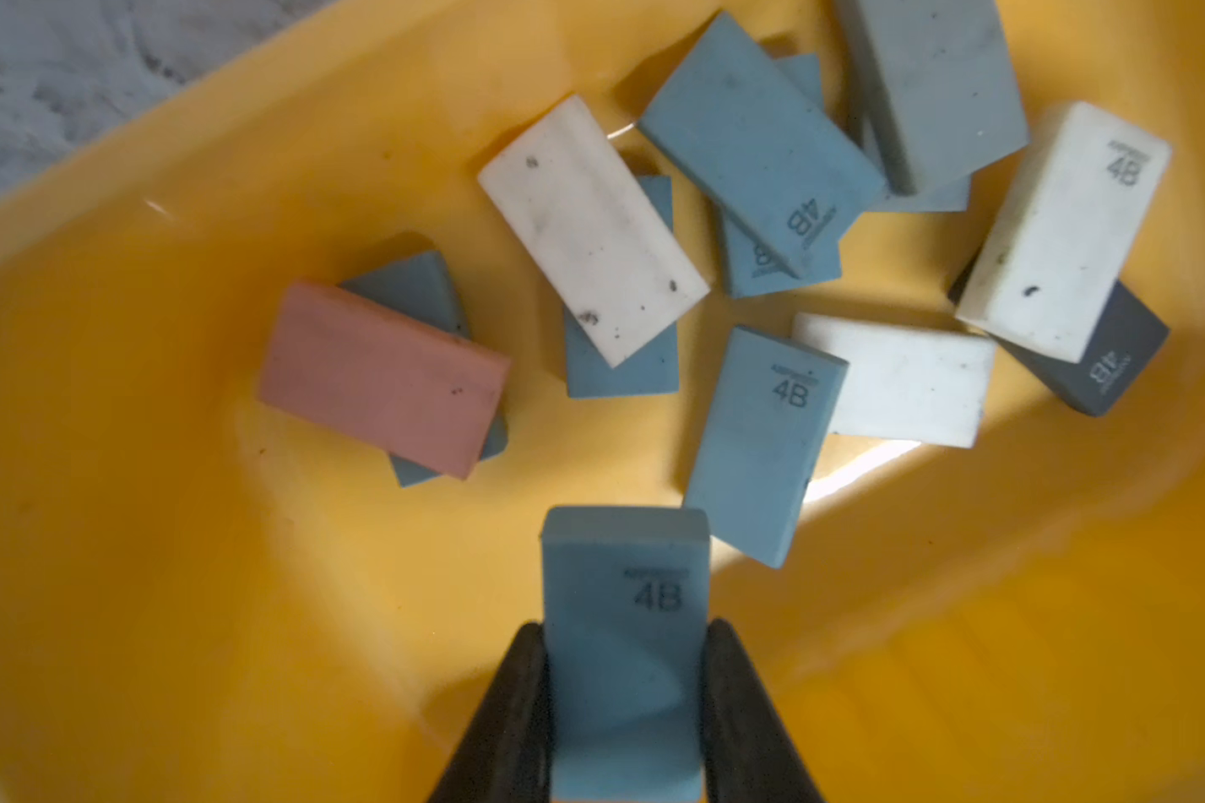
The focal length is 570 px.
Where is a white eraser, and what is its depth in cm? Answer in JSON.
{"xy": [1074, 208], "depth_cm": 12.0}
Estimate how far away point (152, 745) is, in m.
0.10
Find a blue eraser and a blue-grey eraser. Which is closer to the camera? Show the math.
Blue eraser: pixel (624, 556), depth ≈ 8.4 cm
Blue-grey eraser: pixel (759, 148), depth ≈ 11.1 cm
Compare the depths: 8.4 < 11.1
Answer: blue eraser
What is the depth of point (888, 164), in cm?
12.2
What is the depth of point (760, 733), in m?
0.07
